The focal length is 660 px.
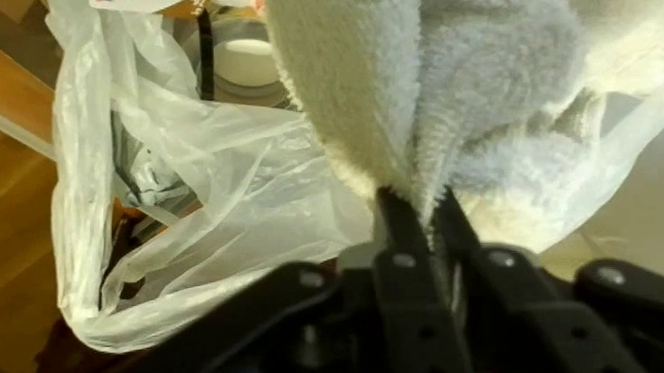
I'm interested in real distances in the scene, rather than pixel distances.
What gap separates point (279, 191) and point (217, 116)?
5.6cm

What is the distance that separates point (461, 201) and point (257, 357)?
0.251 feet

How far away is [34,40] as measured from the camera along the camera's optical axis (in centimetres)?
52.5

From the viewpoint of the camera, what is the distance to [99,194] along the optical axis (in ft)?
1.008

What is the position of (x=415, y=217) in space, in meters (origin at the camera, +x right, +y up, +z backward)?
(0.019, -0.007, -0.151)

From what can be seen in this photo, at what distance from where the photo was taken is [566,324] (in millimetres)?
102

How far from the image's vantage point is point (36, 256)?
79.64 inches

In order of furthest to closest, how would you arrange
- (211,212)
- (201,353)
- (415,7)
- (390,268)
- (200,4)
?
(211,212) → (200,4) → (415,7) → (390,268) → (201,353)

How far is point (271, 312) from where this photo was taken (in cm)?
11.0

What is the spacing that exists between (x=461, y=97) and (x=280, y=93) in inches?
8.98

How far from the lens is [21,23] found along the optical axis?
1.737 ft

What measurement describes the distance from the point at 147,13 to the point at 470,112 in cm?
19.9

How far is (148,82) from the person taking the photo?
1.053 ft

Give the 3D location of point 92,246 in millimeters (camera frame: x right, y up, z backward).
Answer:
(-114, -28, -312)

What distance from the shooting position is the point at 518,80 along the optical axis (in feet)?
0.490

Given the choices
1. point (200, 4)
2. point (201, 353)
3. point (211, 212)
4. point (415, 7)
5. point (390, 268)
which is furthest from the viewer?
point (211, 212)

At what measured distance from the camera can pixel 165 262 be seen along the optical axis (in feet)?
1.258

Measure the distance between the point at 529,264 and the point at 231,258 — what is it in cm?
27.4

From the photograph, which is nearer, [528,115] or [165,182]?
[528,115]

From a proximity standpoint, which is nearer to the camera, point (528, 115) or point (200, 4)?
point (528, 115)

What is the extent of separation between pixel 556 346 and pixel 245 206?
0.929ft

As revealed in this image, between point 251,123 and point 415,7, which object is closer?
point 415,7

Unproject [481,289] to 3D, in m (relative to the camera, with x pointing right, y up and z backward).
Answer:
(0.027, -0.019, -0.123)
